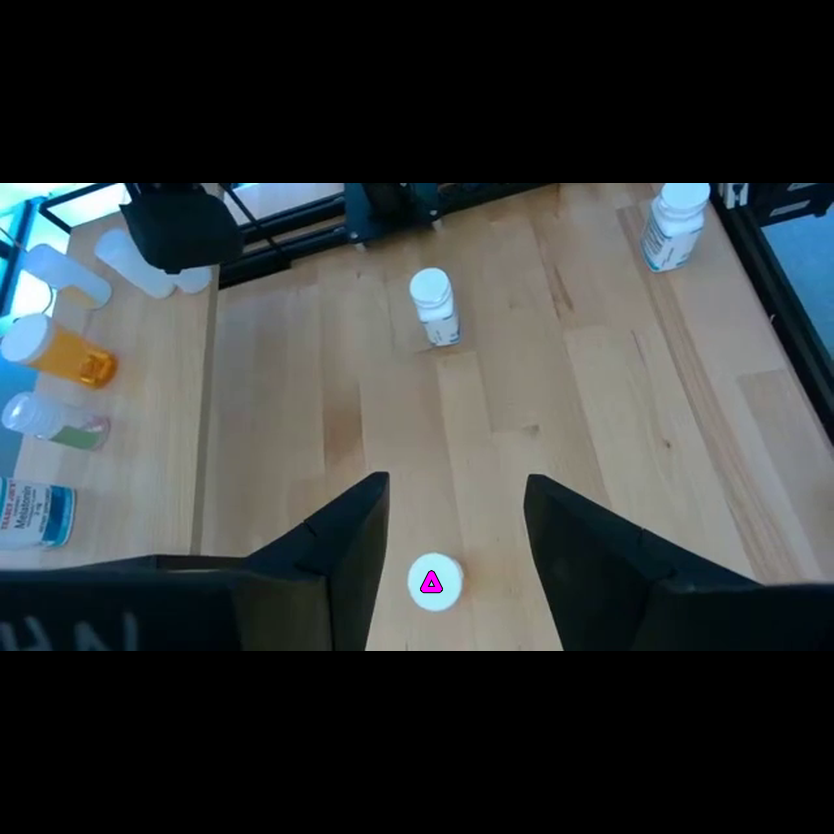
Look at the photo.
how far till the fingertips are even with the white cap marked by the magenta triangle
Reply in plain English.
Counting only the direction the gripper points, the white cap marked by the magenta triangle is ahead of the jaw tips by 7.1 in.
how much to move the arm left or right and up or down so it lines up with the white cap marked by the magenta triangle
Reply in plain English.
Relative to where the gripper currently aims, the white cap marked by the magenta triangle lies 0.1 in to the left and 7.3 in down.
